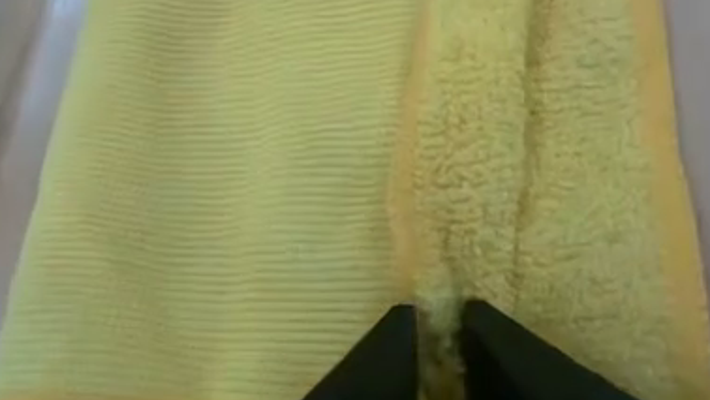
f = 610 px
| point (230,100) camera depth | 15.2 centimeters |
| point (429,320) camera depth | 10.6 centimeters |
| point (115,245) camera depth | 14.8 centimeters |
